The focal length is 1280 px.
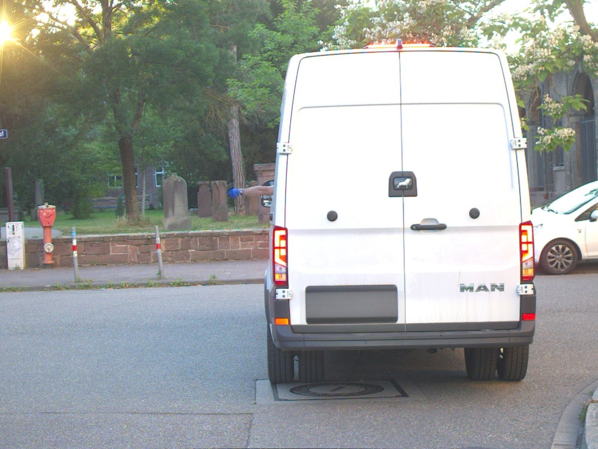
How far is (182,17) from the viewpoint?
41.7 metres

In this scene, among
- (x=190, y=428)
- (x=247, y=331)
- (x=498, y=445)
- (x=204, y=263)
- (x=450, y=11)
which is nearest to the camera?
(x=498, y=445)

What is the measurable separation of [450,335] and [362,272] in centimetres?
76

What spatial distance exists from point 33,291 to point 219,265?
12.8 ft

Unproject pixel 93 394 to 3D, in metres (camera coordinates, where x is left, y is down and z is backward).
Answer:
(1.58, 1.29, -9.83)

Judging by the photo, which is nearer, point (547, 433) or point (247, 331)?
point (547, 433)

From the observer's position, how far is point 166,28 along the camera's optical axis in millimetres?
41564

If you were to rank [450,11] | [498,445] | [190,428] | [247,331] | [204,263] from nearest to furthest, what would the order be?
[498,445] → [190,428] → [247,331] → [450,11] → [204,263]

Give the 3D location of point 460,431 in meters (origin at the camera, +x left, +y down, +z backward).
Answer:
(-1.05, 1.34, -8.38)

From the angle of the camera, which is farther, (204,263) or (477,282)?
(204,263)

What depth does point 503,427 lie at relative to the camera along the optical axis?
8493mm

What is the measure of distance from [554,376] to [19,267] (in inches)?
663

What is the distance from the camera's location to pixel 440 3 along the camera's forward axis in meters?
22.5

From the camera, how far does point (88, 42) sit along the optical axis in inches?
1821

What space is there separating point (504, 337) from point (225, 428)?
81.5 inches

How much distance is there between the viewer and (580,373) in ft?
35.5

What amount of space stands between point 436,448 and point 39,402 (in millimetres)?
3238

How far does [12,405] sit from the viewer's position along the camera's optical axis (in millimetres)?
9371

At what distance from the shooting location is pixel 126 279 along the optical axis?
903 inches

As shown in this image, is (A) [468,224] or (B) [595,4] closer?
(A) [468,224]

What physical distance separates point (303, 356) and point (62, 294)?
446 inches

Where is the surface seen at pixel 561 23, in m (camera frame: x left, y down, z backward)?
(-4.72, -3.59, -23.06)

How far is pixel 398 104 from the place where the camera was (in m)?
9.08
